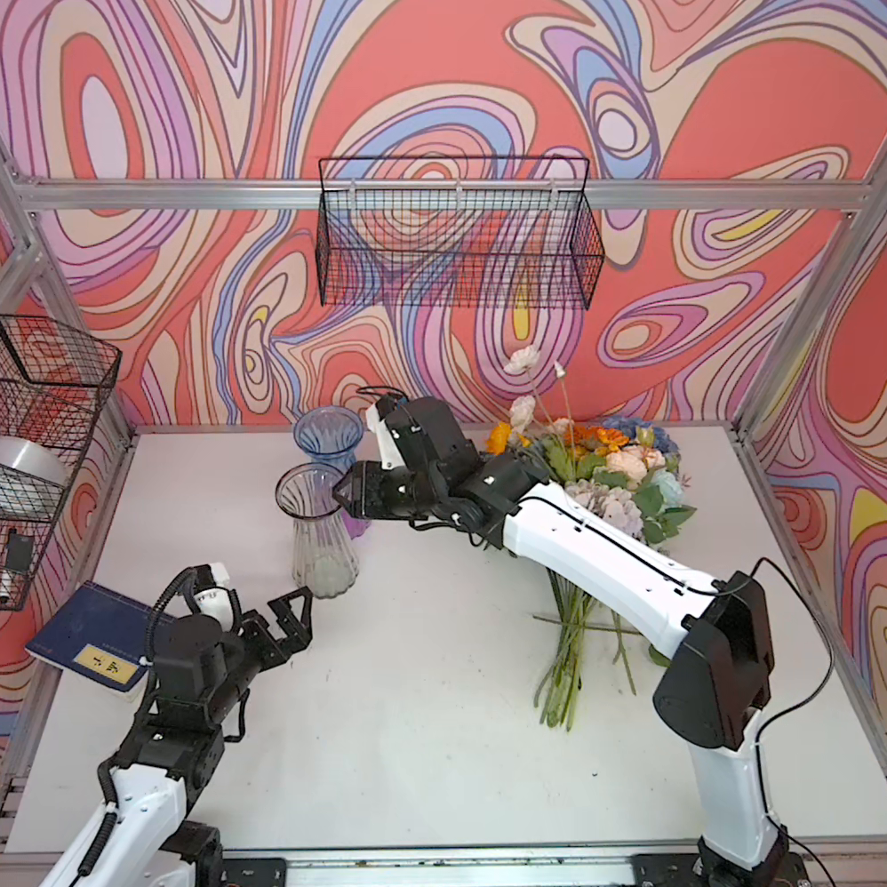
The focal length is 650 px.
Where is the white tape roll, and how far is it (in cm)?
(19, 477), 71.2 cm
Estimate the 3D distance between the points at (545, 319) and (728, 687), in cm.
76.0
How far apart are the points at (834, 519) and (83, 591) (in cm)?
118.7
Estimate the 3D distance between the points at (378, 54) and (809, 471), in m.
0.924
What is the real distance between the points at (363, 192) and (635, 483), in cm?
57.3
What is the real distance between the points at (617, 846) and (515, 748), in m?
0.160
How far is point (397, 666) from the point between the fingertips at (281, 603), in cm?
20.8
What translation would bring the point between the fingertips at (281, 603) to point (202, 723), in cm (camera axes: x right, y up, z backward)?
-3.8, -8.3, 20.2
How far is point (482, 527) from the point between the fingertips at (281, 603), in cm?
33.8
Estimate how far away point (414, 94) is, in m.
0.859
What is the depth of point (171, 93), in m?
0.849
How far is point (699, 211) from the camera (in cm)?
98.3
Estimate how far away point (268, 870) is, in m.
0.754
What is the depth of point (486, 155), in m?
0.924
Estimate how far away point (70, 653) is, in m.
0.918
